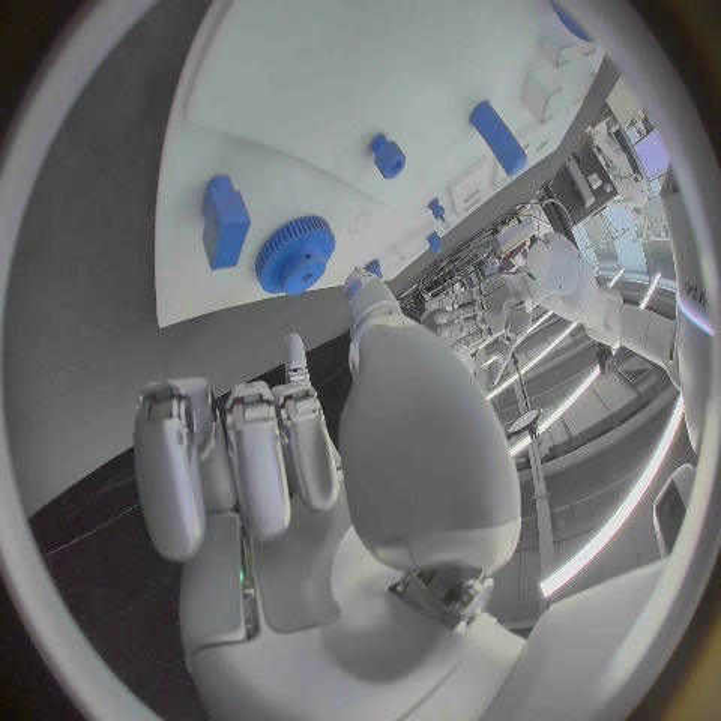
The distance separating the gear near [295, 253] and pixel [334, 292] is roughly 0.174 m.
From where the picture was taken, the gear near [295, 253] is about 0.121 m away.
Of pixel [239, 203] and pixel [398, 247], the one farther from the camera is pixel [398, 247].
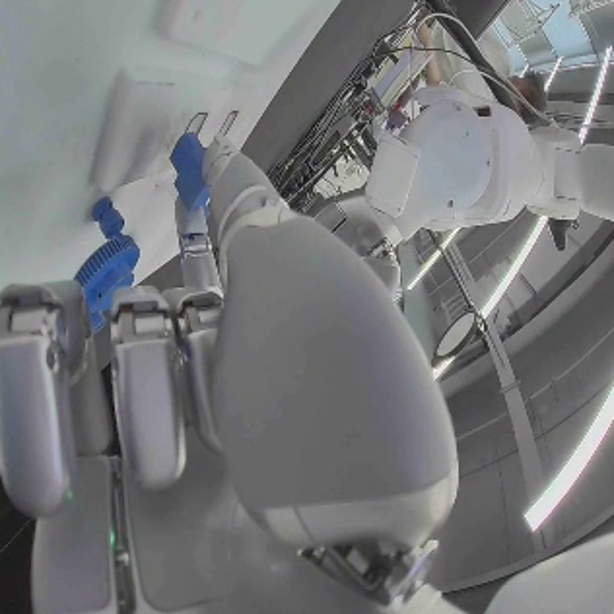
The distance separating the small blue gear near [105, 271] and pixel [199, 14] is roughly 0.141 m.
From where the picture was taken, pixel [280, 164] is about 0.503 m away.
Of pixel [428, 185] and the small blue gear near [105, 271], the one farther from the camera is pixel [428, 185].
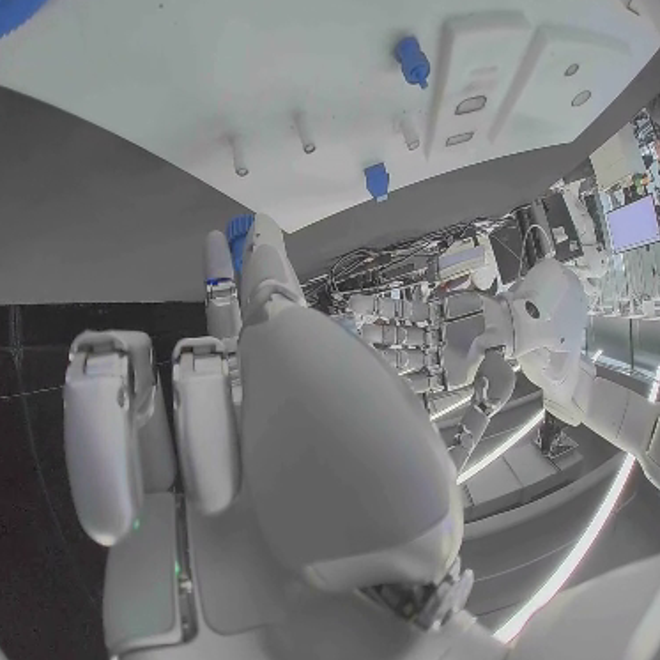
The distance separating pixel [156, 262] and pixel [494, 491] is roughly 4.216 m.
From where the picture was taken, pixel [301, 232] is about 0.307 m away.
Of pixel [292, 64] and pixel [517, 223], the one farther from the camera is pixel [517, 223].
